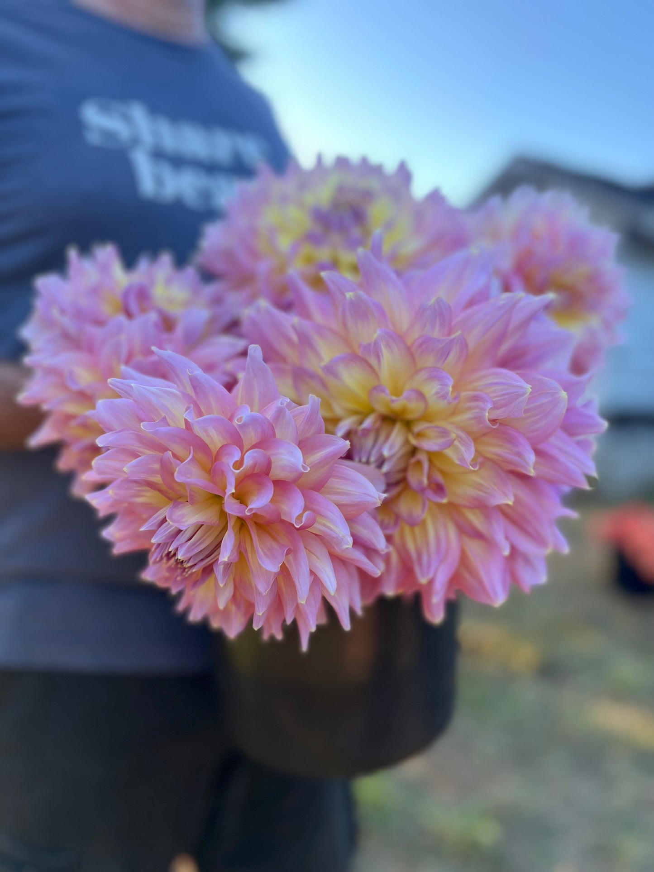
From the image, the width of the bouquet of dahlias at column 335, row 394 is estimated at 0.311 m.
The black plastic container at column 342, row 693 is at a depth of 0.648 m.
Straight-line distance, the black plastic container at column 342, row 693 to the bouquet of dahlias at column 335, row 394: 0.228 m.
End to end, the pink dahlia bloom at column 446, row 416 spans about 0.195 m.
